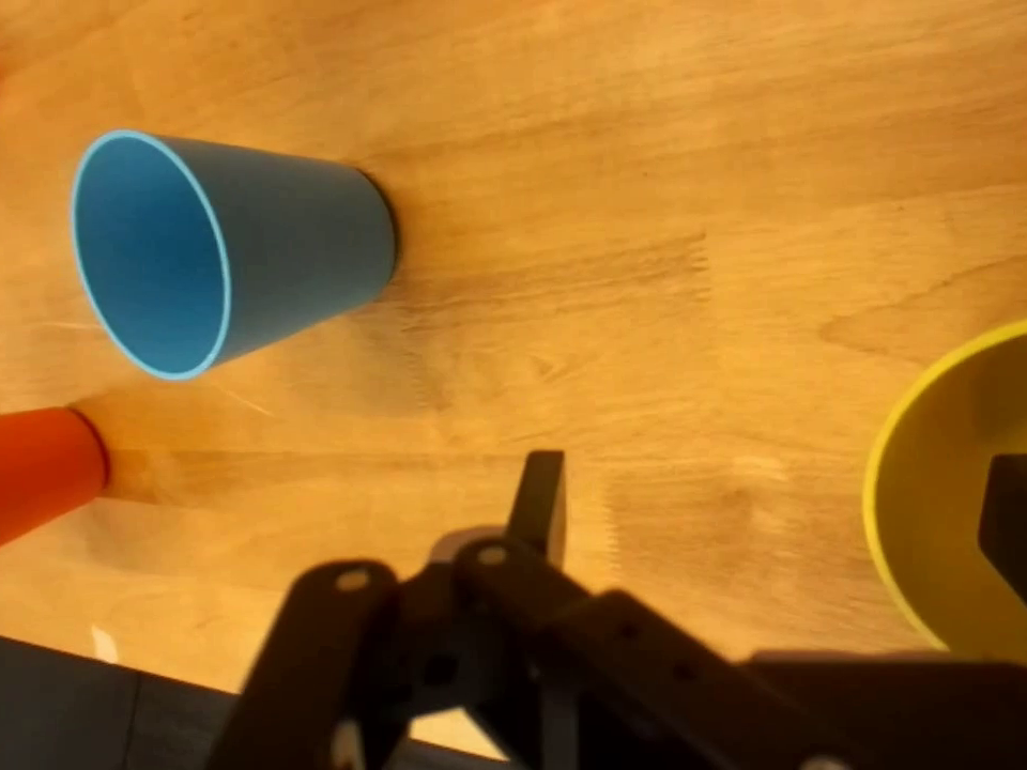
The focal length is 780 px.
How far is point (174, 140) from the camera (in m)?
0.23
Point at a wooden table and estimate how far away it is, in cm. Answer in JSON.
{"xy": [600, 160], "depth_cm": 25.7}
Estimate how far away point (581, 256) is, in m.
0.27
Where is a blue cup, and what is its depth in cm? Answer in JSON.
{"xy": [296, 241], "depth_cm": 25.4}
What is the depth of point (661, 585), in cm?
29.0
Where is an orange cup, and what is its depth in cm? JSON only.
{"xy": [23, 476], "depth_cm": 40.4}
